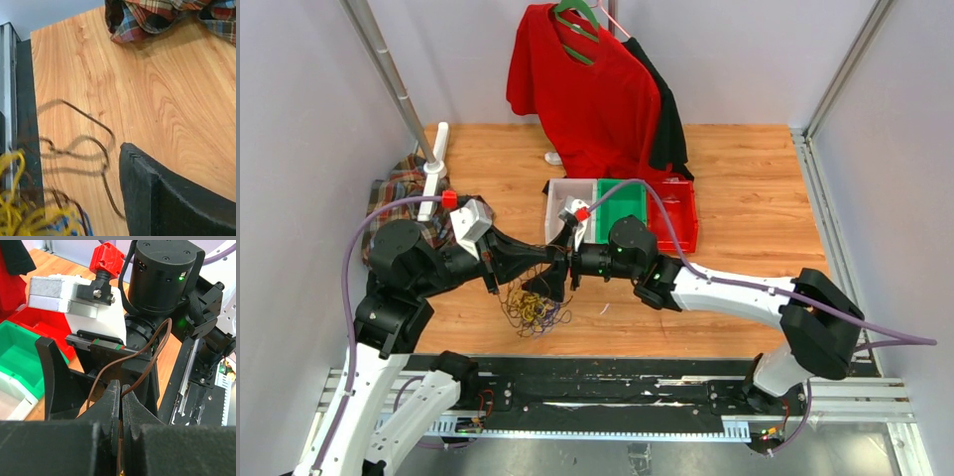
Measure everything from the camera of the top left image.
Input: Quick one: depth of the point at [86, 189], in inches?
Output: about 15.7 in
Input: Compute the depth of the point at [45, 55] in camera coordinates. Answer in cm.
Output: about 54.3 cm
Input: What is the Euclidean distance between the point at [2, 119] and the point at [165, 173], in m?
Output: about 0.408 m
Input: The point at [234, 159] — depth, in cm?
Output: about 38.4 cm
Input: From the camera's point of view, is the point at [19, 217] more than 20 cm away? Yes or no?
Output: yes
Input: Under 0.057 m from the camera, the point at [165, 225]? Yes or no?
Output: no
